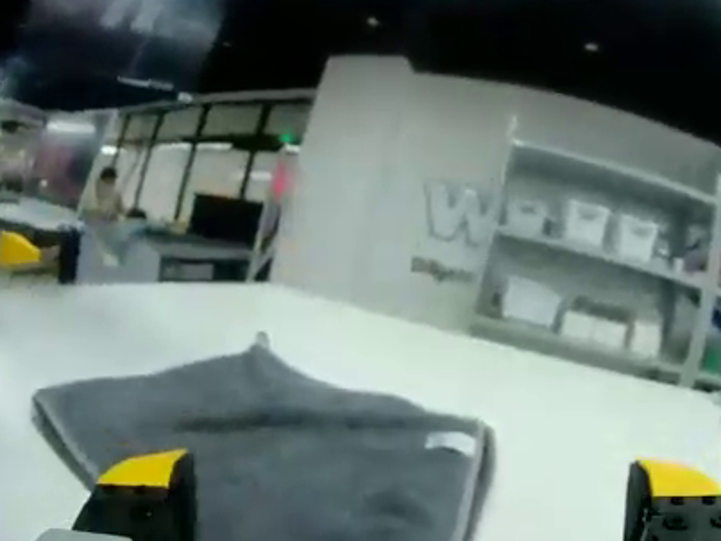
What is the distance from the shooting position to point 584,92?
8.113 ft

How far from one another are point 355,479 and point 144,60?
86.9 centimetres

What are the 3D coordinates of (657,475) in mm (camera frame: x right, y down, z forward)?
(85, 60, 73)

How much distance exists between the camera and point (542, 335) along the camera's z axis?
217.1cm

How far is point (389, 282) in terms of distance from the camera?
9.830 feet

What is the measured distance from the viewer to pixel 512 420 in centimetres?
48.7

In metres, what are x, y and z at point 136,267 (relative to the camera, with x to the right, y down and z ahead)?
(-1.500, -0.035, 2.226)

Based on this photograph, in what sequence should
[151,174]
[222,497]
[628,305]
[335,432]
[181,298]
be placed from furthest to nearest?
[151,174], [628,305], [181,298], [335,432], [222,497]

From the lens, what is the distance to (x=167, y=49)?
651 millimetres

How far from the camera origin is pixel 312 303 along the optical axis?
1153 millimetres

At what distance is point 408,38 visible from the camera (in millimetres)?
2716

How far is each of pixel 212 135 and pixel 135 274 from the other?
9.097 ft

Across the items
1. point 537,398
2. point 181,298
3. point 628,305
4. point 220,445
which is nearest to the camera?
point 220,445

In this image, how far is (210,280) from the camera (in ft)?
8.84

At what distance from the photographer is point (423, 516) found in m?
0.22

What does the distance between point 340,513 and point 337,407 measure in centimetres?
16.8

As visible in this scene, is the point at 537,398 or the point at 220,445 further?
the point at 537,398

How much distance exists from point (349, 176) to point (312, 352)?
263.0 cm

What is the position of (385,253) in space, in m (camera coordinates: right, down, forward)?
(0.199, -0.135, 3.019)

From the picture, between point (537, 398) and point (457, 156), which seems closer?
point (537, 398)

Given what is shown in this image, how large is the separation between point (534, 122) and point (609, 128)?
0.66 meters

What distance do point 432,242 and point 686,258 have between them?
2.12 metres

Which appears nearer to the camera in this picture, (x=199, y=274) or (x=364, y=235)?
(x=199, y=274)
